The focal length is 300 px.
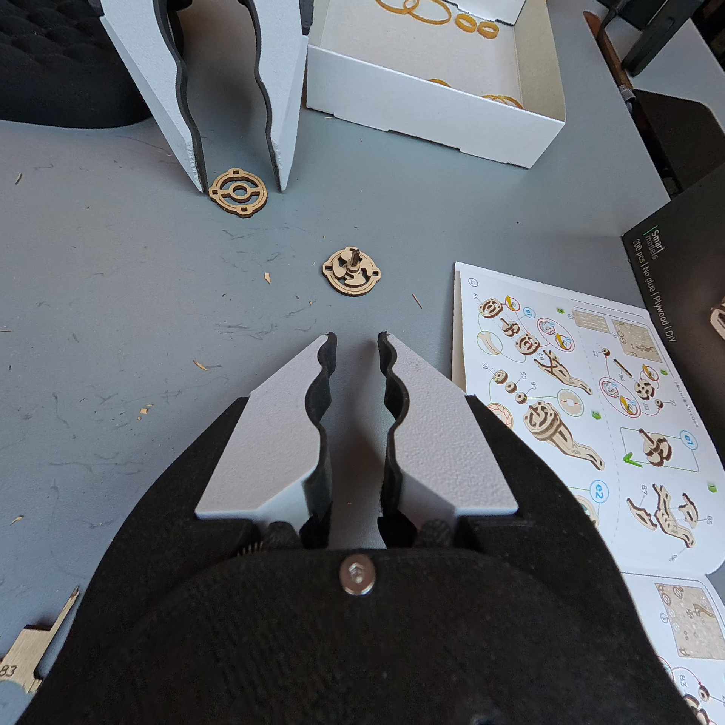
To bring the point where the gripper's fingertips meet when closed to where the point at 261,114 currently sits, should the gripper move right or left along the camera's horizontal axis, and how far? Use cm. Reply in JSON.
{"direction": "left", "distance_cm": 6.3}

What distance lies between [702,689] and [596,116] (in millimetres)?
387

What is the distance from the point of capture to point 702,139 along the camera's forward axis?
290 millimetres

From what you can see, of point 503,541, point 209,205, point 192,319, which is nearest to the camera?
point 503,541

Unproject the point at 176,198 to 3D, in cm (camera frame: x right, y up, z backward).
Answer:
(-10.0, 8.8, -16.4)

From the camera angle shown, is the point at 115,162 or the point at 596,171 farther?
the point at 596,171

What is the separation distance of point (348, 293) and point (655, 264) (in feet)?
0.68

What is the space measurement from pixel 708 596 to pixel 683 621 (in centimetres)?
2.2

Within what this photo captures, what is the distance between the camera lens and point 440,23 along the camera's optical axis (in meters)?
0.26

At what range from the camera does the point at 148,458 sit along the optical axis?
4.92 inches

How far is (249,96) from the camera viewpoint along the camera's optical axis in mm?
196

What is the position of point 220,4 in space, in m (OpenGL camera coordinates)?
(-0.101, 0.256, -0.217)

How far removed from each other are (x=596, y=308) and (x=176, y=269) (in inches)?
9.73

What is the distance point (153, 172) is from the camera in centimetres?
16.6

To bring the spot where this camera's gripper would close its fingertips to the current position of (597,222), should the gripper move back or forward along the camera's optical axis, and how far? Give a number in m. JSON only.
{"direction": "forward", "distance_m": 0.072}

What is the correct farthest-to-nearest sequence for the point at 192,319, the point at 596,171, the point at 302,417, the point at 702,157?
the point at 702,157, the point at 596,171, the point at 192,319, the point at 302,417

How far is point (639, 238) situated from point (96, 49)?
345 millimetres

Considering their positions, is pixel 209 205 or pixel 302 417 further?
pixel 209 205

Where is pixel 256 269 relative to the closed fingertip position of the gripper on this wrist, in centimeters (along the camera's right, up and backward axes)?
(-5.4, 3.6, -0.7)

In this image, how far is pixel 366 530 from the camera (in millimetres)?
133

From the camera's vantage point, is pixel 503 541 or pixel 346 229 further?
pixel 346 229

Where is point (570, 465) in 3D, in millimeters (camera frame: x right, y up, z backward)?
(97, -48, -141)

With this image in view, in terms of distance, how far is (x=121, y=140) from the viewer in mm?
168

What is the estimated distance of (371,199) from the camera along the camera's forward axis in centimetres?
19.0

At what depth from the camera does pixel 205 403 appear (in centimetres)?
13.6

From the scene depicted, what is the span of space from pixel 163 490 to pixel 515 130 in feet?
0.89

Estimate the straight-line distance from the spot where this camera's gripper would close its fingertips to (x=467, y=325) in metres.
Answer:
0.06
